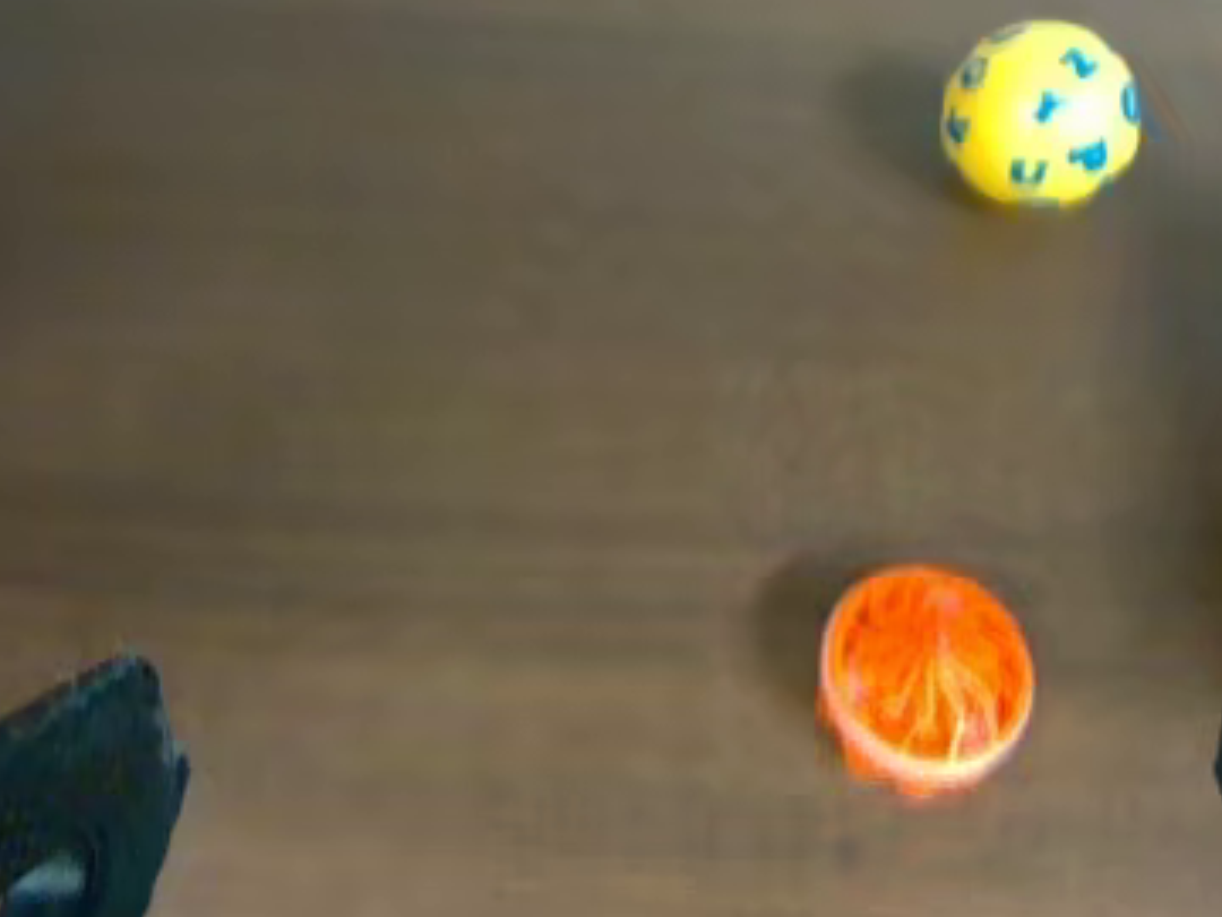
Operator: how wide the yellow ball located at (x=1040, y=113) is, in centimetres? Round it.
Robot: 6 centimetres
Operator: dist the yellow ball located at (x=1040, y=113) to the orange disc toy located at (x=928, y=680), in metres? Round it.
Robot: 0.19 metres
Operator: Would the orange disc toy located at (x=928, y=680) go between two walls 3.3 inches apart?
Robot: yes
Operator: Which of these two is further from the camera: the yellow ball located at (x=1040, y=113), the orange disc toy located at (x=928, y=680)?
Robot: the yellow ball
